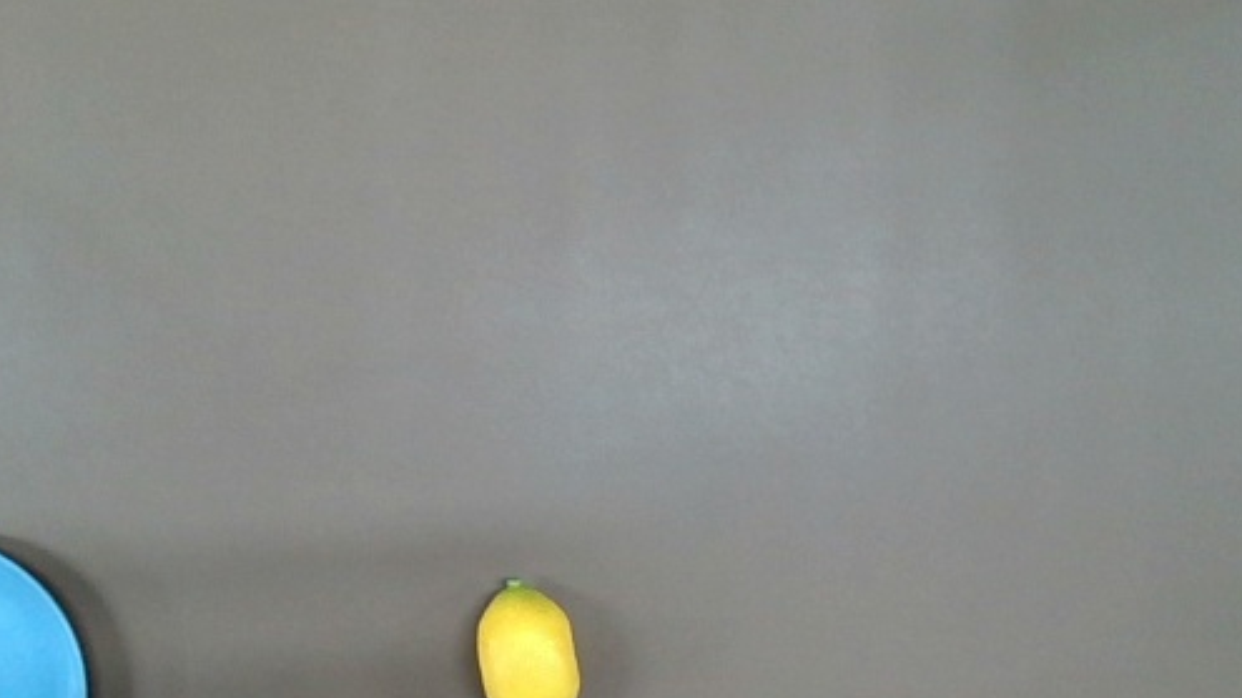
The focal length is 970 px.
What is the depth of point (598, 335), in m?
0.614
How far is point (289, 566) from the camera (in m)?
0.623
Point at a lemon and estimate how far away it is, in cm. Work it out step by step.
Location: (528, 641)
Endpoints: (479, 664), (573, 647)
Apparent span = sqrt((573 - 479)^2 + (664 - 647)^2) = 96 px
Actual span: about 5.7 cm
Depth = focal length * actual span / apparent span = 970 * 5.7 / 96 = 57.6 cm
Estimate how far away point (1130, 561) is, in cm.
62.2
